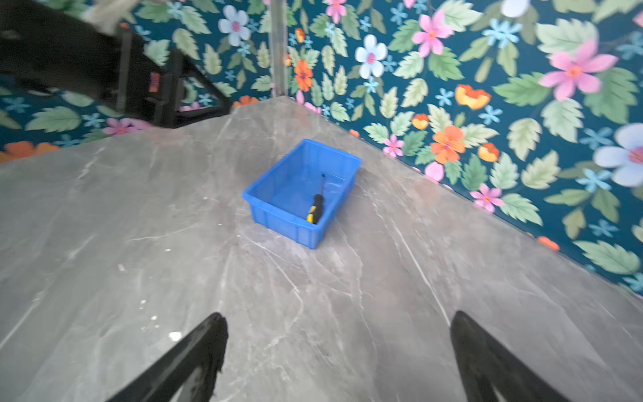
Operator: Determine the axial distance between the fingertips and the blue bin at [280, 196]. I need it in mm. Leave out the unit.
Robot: 323
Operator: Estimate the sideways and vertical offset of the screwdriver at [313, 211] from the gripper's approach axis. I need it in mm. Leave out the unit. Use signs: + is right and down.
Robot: (-30, 110)
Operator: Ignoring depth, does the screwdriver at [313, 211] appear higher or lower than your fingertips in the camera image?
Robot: higher
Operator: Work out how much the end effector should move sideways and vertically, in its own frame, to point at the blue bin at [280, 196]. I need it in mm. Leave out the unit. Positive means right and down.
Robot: (-97, 110)
